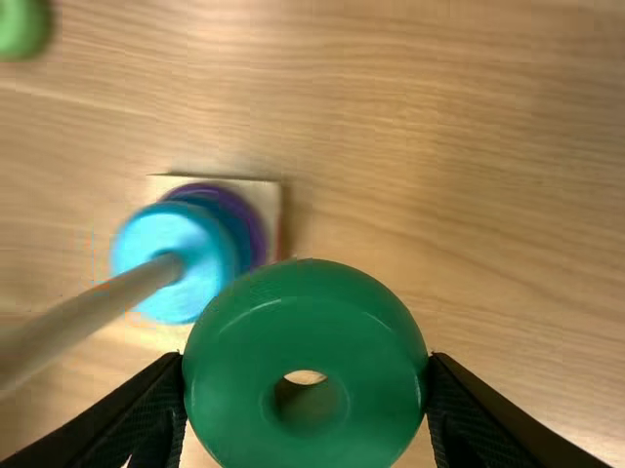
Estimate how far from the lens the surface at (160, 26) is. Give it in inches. 9.4
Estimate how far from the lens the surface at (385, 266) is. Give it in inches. 10.0
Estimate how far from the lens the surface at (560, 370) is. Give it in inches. 10.1
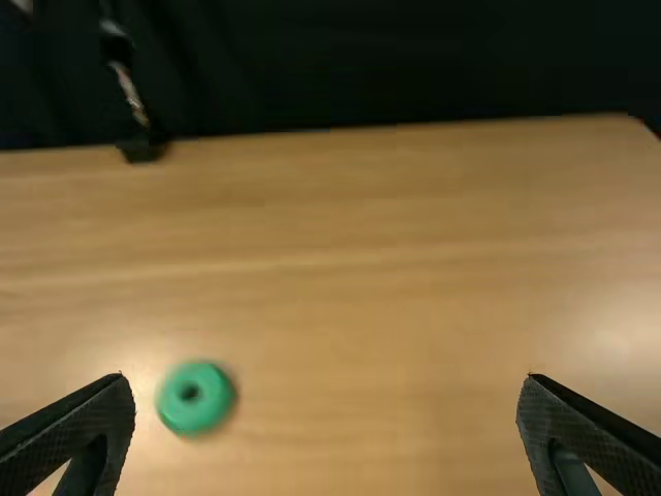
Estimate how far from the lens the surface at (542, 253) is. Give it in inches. 16.5
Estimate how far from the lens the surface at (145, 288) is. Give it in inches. 16.2
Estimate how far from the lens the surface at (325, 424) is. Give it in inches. 12.6
